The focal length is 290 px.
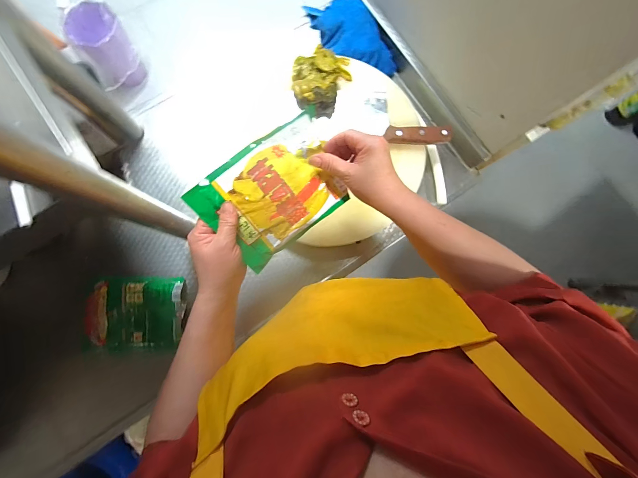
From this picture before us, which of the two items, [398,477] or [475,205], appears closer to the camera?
[398,477]

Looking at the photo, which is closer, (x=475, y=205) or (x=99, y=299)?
(x=99, y=299)

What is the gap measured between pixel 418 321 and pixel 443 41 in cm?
54.4

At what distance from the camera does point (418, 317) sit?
0.799 feet

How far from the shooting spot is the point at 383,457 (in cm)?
17.9

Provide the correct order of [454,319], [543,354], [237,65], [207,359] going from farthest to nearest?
[237,65] → [207,359] → [454,319] → [543,354]

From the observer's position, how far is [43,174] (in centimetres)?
21.2

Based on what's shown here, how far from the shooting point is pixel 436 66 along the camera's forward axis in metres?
0.560

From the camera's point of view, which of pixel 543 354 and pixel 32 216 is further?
pixel 32 216

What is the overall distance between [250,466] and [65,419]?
0.519m

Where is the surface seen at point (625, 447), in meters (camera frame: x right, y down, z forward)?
(0.171, 0.116, 0.159)

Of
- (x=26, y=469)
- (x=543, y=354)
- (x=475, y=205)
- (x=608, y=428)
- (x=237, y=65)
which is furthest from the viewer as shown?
(x=237, y=65)

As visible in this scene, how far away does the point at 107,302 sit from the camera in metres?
0.509

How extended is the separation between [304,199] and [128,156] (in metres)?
0.413

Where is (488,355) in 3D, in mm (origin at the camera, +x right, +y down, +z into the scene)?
(126, 87, 212)

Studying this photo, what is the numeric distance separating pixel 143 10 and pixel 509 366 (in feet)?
7.725

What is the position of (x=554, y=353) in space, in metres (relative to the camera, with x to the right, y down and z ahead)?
(0.164, 0.080, 0.199)

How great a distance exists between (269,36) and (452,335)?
7.687 ft

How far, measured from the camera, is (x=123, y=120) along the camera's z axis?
515 mm

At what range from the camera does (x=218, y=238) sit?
338 millimetres

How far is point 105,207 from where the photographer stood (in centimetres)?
28.3

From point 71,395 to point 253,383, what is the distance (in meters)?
0.506

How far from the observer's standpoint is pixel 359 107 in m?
0.562
